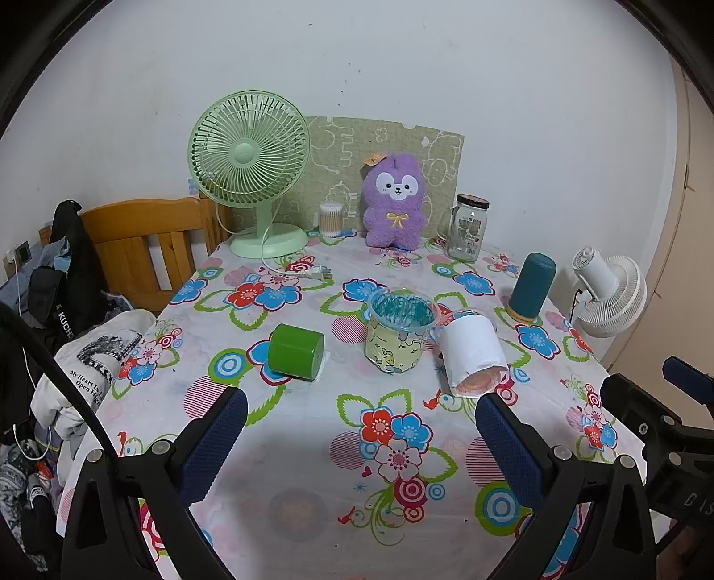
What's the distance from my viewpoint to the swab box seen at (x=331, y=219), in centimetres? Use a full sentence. The swab box seen at (x=331, y=219) lies at roughly 60.6 cm from the camera.
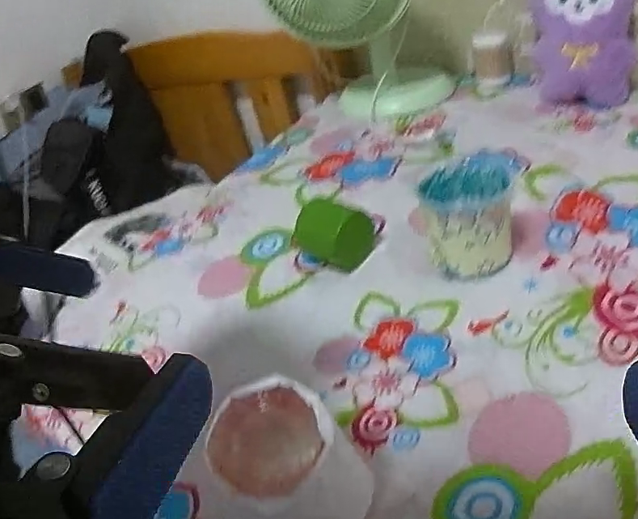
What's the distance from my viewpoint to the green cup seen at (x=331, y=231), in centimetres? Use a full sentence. The green cup seen at (x=331, y=231) lies at roughly 39.2 cm from the camera.
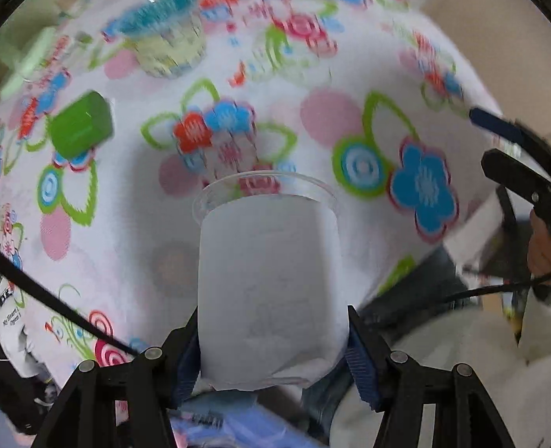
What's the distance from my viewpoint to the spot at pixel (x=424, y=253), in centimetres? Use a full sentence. The spot at pixel (x=424, y=253) lies at roughly 18.5 cm from the camera.
